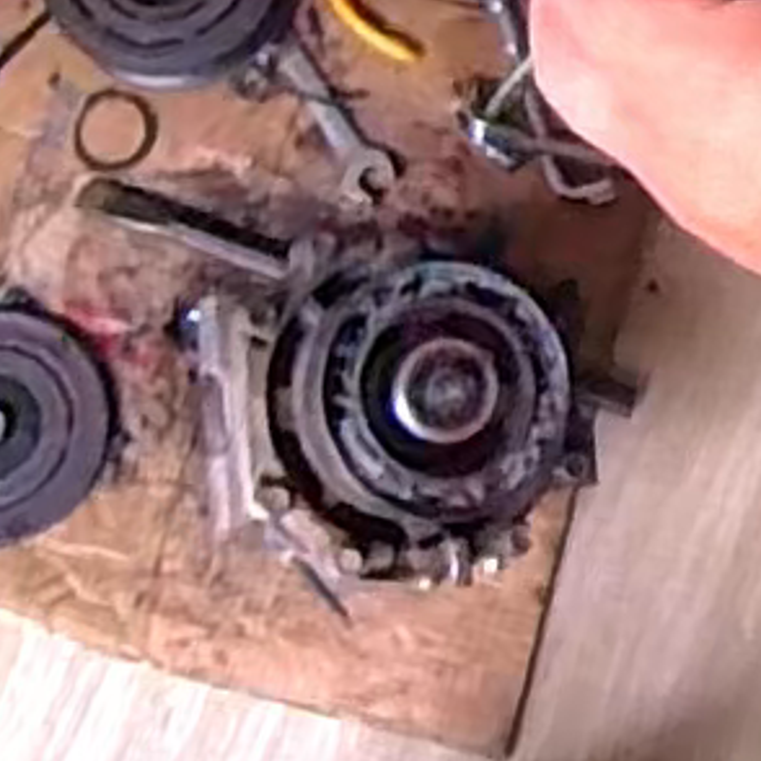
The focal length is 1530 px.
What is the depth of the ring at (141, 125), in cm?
72.7
